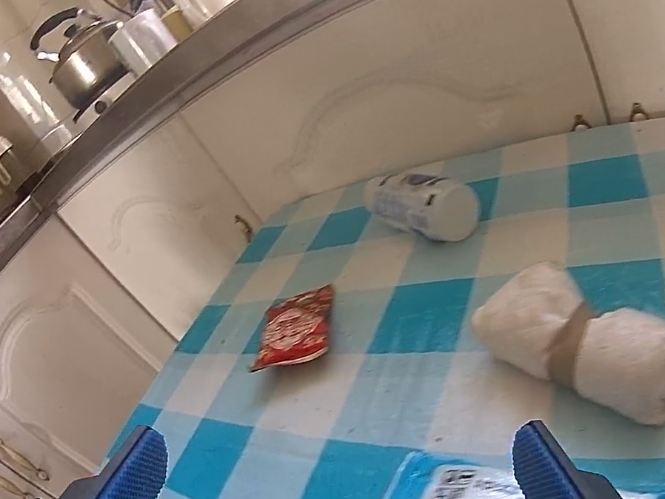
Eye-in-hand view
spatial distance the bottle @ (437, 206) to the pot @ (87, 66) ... 82 centimeters.
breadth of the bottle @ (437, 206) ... 4 centimeters.
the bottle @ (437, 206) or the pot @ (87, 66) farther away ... The pot.
